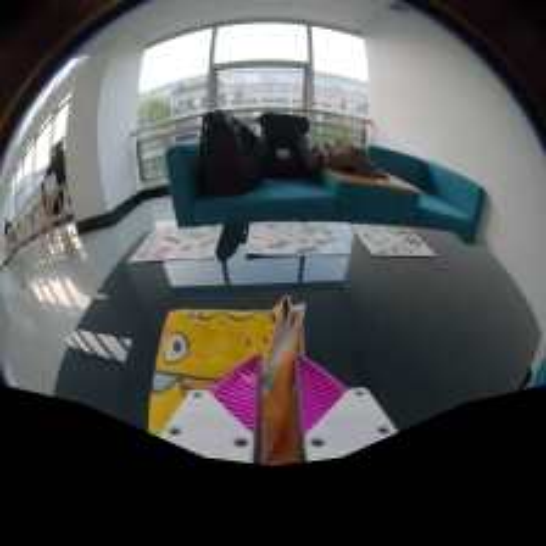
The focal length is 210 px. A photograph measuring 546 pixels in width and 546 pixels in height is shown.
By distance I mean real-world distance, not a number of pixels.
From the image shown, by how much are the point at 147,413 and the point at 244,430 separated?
0.182 meters

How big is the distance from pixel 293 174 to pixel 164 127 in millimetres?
2308

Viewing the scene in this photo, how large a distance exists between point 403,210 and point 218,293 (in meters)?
0.922

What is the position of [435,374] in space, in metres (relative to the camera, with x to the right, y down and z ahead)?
(0.214, 0.135, 0.192)

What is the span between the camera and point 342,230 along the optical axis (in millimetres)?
507

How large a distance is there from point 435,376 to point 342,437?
0.236 metres

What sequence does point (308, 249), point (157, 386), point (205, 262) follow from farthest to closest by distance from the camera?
point (308, 249)
point (205, 262)
point (157, 386)

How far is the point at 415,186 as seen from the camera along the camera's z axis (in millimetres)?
1301

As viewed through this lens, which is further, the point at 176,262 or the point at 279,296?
the point at 176,262

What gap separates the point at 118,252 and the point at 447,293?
6.412ft

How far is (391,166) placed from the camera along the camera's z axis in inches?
49.51

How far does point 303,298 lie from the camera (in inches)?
12.48

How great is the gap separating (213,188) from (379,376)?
864 millimetres

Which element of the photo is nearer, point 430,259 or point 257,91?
point 430,259

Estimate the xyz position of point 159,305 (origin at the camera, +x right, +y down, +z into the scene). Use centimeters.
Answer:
(-18.0, 5.3, 30.0)

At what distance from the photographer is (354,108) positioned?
2.025 meters

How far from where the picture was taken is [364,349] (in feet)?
0.789

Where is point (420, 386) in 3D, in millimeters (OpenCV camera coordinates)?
(181, 140, 184)

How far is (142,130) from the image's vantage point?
200.4 cm

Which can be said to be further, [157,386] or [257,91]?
[257,91]

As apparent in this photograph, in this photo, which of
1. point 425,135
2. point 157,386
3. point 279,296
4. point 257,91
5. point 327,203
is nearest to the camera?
point 157,386

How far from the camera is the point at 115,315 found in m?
0.275

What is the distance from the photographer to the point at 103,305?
11.40 inches
